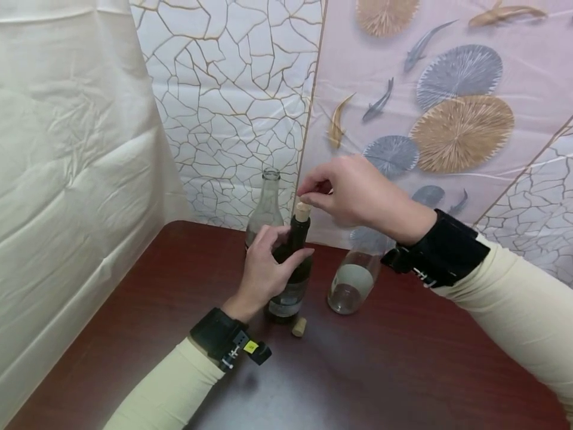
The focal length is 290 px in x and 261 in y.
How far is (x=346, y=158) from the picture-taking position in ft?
1.023

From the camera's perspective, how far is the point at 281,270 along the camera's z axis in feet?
1.400

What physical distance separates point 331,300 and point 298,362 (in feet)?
0.519

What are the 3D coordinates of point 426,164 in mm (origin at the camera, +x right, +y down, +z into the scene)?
(254, -102, 524)

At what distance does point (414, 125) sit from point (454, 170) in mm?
127

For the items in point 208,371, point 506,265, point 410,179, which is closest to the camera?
point 506,265

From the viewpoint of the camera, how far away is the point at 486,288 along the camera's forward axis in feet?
0.825

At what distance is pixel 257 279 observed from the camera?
16.44 inches

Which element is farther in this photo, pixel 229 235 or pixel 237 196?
pixel 229 235

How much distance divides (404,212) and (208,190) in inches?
19.80

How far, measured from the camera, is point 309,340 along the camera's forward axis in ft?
1.855

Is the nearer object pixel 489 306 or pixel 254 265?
pixel 489 306

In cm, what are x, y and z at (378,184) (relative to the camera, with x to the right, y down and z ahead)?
(9.3, -3.5, 29.3)

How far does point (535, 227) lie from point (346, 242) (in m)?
0.388

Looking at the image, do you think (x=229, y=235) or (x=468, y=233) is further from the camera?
(x=229, y=235)

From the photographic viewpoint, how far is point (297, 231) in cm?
43.3

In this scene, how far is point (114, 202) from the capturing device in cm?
52.6

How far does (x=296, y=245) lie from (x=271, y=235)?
0.044 metres

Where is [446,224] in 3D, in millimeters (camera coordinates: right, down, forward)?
(144, 9, 260)

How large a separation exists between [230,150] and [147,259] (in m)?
0.357

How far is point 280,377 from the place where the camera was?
1.682ft

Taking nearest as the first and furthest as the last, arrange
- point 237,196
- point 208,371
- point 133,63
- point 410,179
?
1. point 208,371
2. point 133,63
3. point 410,179
4. point 237,196

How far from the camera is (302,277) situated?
48.0 cm
